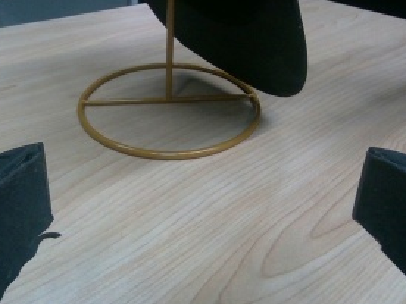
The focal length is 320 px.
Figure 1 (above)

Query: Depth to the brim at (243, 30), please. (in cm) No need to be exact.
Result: 21
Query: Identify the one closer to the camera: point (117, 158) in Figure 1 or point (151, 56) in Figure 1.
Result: point (117, 158) in Figure 1
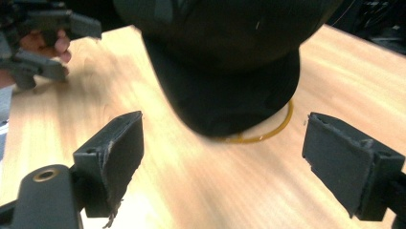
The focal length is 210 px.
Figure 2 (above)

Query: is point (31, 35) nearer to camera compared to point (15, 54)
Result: no
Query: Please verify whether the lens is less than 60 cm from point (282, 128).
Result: yes
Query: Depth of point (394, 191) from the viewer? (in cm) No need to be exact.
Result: 6
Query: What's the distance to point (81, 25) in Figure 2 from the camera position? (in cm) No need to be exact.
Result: 28
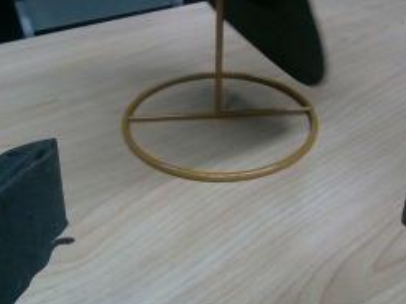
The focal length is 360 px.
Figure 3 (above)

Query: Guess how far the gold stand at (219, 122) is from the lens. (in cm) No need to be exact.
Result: 29
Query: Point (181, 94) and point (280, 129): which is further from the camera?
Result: point (181, 94)
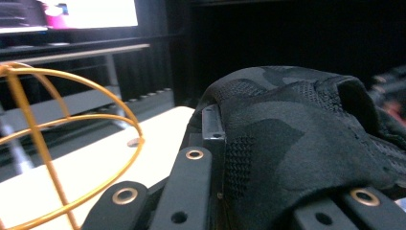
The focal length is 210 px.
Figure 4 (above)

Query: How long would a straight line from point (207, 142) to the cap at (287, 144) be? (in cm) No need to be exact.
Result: 3
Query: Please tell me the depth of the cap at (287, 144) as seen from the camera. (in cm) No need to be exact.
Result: 7
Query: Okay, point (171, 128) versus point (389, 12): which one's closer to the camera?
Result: point (171, 128)
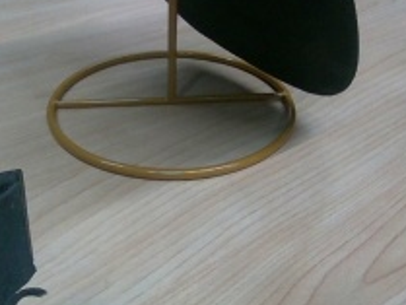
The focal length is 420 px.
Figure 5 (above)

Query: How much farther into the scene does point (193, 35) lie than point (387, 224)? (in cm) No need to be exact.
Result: 19
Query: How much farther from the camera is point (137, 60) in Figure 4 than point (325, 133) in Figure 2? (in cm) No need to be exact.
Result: 218
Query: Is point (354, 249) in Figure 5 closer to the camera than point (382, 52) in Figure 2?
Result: yes
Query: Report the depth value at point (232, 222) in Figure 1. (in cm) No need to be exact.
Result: 18
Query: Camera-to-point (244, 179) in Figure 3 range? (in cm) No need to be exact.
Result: 24
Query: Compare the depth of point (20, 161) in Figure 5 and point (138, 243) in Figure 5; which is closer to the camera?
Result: point (138, 243) in Figure 5
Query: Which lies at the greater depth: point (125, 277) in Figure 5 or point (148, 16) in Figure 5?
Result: point (148, 16) in Figure 5
